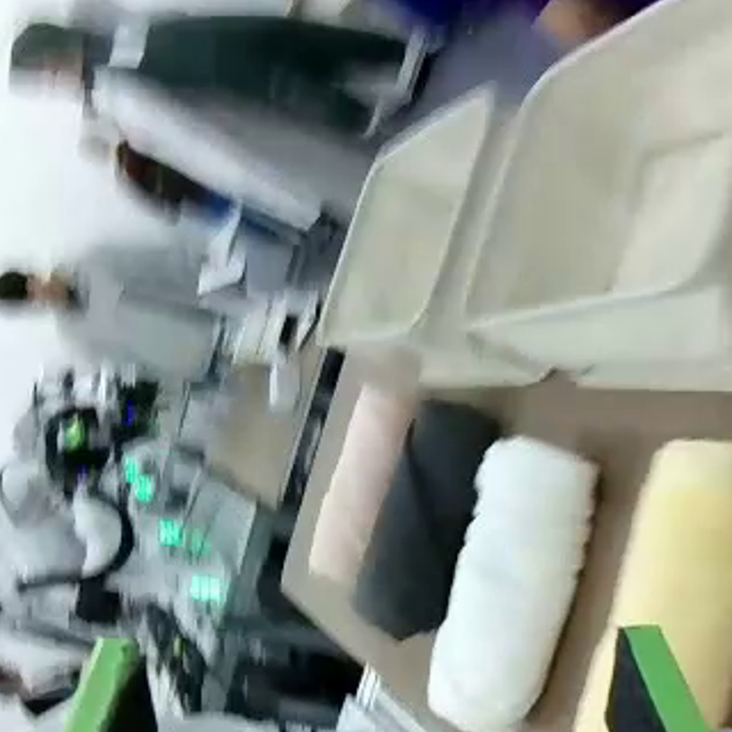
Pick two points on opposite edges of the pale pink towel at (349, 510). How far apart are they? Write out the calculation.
True span ≈ 21.1 cm
Edges: (326, 577), (390, 394)
Span in the image = √((390 − 326)² + (577 − 394)²) = 194 px
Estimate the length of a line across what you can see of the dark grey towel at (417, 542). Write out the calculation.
True span ≈ 21.2 cm
Edges: (389, 635), (460, 406)
Span in the image = √((460 − 389)² + (635 − 406)²) = 240 px
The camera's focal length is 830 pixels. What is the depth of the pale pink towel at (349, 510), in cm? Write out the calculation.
Distance = focal length × true span ÷ span in the image = 830 × 21.1 ÷ 194 = 90.3 cm
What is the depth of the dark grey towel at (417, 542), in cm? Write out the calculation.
Distance = focal length × true span ÷ span in the image = 830 × 21.2 ÷ 240 = 73.3 cm
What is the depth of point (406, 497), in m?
0.729
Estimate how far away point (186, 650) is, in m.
2.198
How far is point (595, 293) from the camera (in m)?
0.653
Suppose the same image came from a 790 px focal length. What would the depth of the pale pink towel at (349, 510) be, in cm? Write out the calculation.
Distance = focal length × true span ÷ span in the image = 790 × 21.1 ÷ 194 = 85.9 cm
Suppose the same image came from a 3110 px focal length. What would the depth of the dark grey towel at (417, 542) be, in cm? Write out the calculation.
Distance = focal length × true span ÷ span in the image = 3110 × 21.2 ÷ 240 = 274.7 cm
